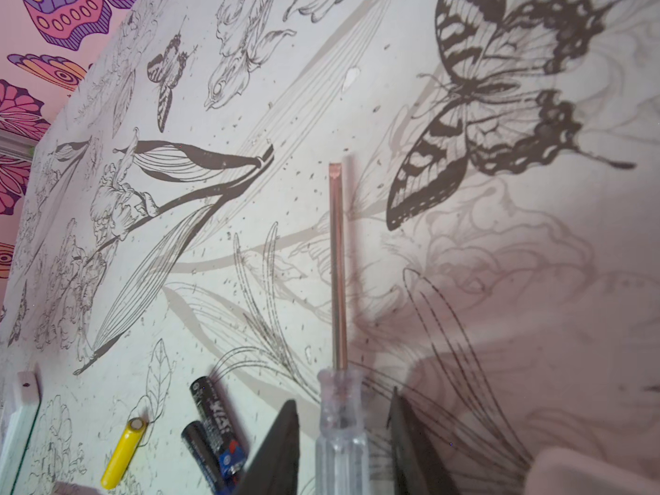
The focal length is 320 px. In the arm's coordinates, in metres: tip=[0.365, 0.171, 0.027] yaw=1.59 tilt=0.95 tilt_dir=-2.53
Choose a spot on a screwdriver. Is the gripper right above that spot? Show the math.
Screwdriver: at (341, 449)
Spot straight below the gripper: (340, 417)
Error right in the image ≈ 0.003 m
Error up in the image ≈ -0.006 m
Image right, in the arm's axes = (cos(yaw), sin(yaw)) = (cos(1.59), sin(1.59)) = (-0.019, 1.000)
Image up, in the arm's axes = (-sin(yaw), cos(yaw)) = (-1.000, -0.019)
Move = error right · image right + error up · image up = 0.003 · (-0.019, 1.000) + (-0.006) · (-1.000, -0.019) = (0.006, 0.003) m
Goal = tip + move = (0.365, 0.171) + (0.006, 0.003) = (0.371, 0.174) m
Length of the move = √(0.006² + 0.003²) = 0.007 m
Lined up (within 0.02 m)? 0.007 < 0.02, so yes
